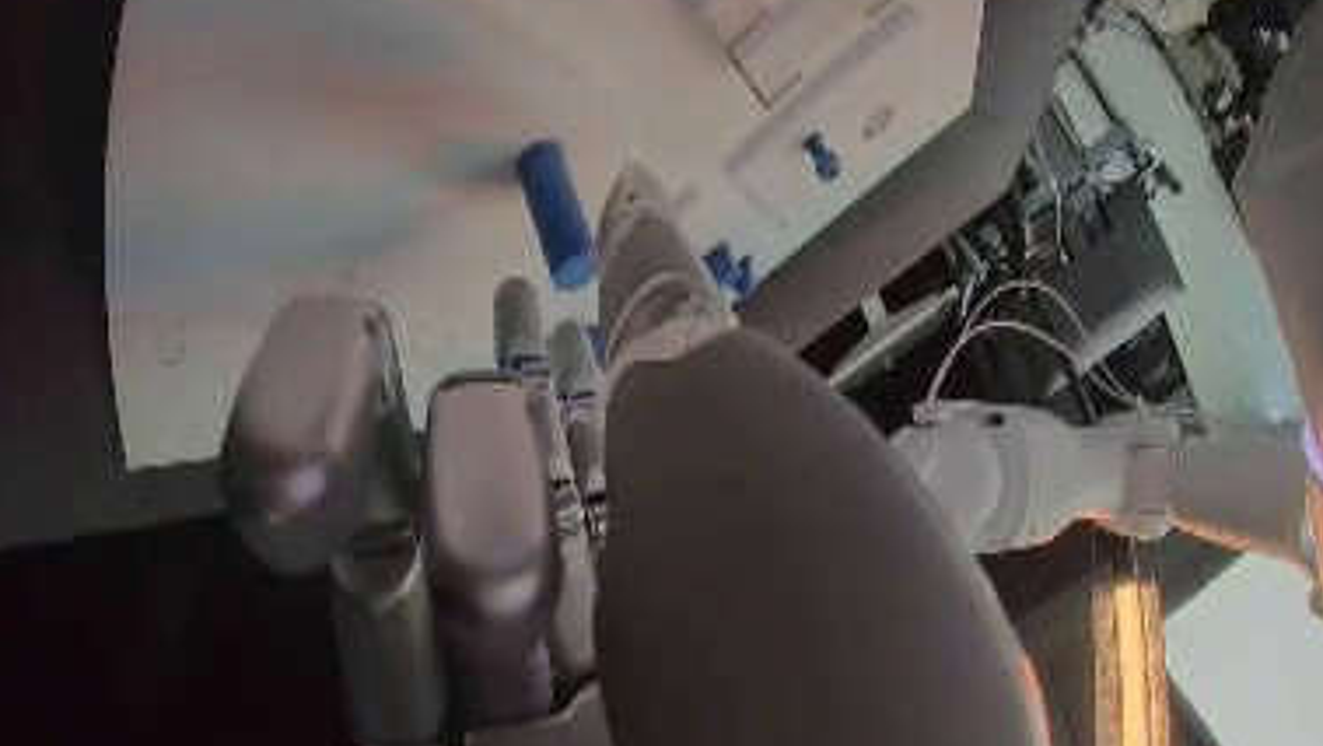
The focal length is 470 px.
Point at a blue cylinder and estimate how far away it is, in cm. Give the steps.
Location: (561, 229)
Opposite edges: (534, 143), (582, 286)
Span in the image = √((582 − 534)² + (286 − 143)²) = 151 px
Real span ≈ 4.3 cm
Depth = focal length × real span ÷ span in the image = 470 × 4.3 ÷ 151 = 13.4 cm
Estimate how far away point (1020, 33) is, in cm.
23.8
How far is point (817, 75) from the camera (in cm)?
18.5
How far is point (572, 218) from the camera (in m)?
0.13
